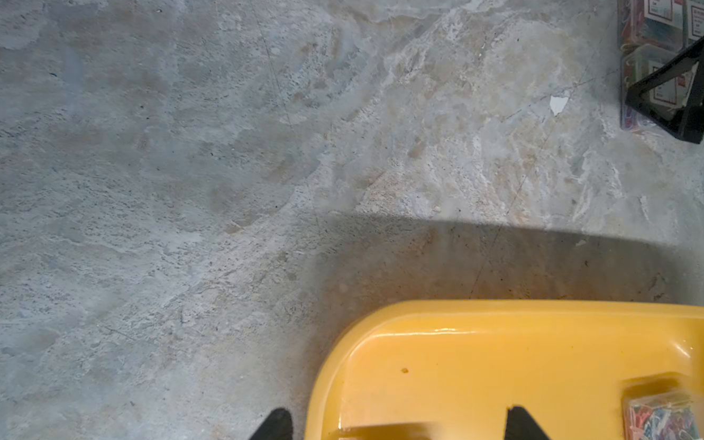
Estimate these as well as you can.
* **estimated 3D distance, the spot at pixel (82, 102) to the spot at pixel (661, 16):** 0.440 metres
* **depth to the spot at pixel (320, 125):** 0.247 metres
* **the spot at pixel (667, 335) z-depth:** 0.270 metres
